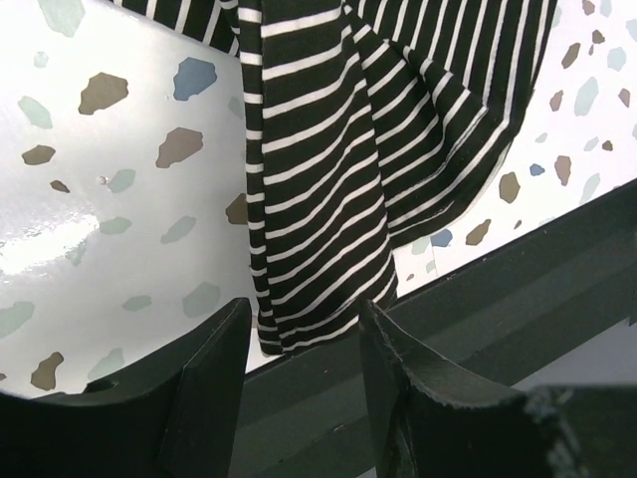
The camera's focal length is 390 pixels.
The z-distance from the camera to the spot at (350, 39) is 14.2 centimeters.
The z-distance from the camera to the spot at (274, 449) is 22.0 centimeters.
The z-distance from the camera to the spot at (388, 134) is 16.5 centimeters.
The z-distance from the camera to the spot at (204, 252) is 17.0 centimeters.
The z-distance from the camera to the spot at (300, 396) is 21.3 centimeters.
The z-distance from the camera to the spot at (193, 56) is 14.3 centimeters.
